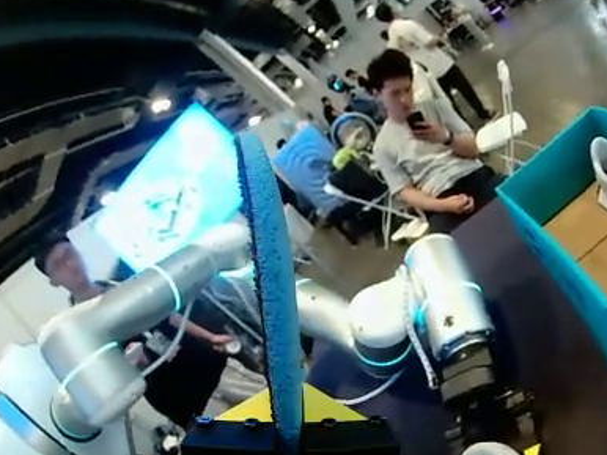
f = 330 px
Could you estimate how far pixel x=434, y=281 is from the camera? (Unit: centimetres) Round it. The depth is 45 cm.
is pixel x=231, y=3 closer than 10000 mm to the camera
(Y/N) Y
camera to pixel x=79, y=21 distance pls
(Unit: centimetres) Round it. Roughly 329 cm.
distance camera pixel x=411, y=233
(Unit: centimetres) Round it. It's roughly 259 cm from the lens.
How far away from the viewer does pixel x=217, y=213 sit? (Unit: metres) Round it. The camera is 1.91 m from pixel x=217, y=213.
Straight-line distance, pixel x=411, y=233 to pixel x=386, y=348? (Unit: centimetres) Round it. It comes to 227 cm.
